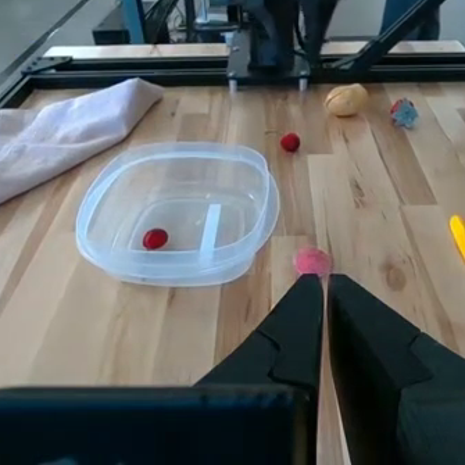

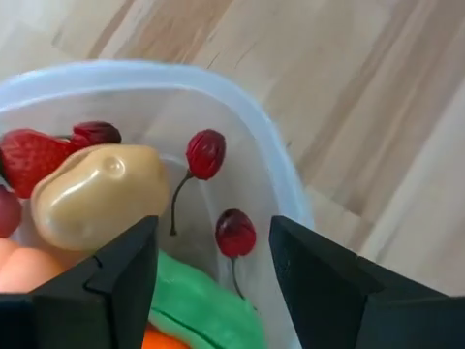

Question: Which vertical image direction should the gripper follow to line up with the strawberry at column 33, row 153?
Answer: up

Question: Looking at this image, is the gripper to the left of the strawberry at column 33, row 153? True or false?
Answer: false

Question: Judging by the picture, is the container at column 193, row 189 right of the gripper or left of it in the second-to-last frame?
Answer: left

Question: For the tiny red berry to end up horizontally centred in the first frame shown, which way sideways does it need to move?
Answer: right

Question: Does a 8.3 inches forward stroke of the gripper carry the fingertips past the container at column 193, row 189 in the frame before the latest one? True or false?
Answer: false

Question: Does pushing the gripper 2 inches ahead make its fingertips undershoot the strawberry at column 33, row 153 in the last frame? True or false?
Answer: false

